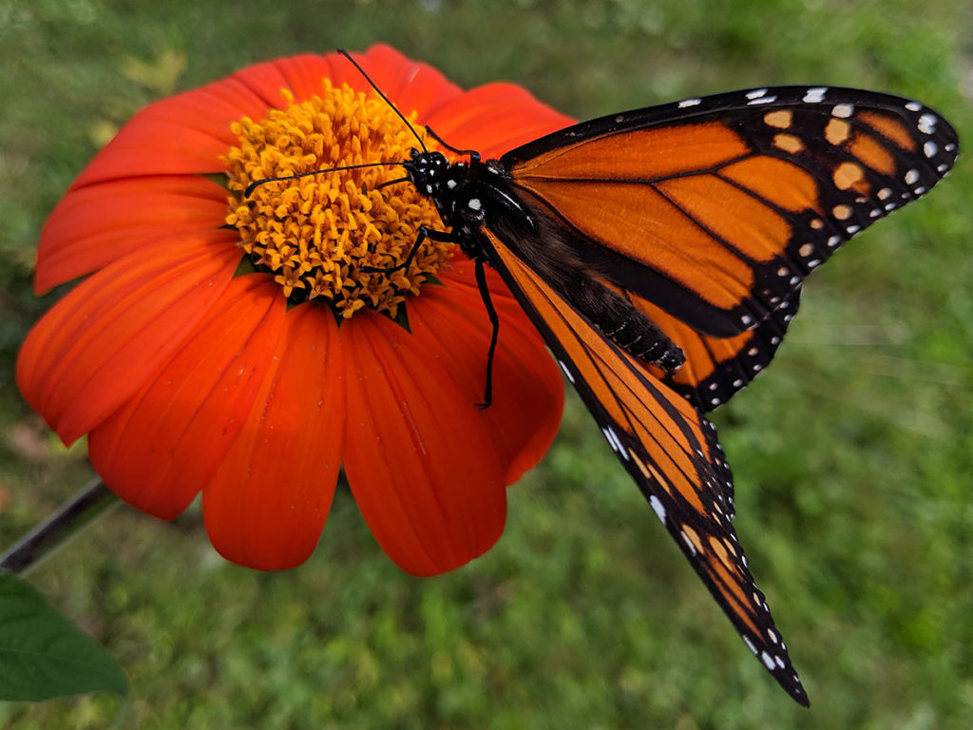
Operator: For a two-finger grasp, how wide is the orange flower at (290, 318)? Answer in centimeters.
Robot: 5.0 cm
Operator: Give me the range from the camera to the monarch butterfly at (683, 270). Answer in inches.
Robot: 3.7 in
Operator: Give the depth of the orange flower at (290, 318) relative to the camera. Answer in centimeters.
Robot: 8.7 cm
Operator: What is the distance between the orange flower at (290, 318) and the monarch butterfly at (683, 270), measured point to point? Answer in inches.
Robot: 1.5 in
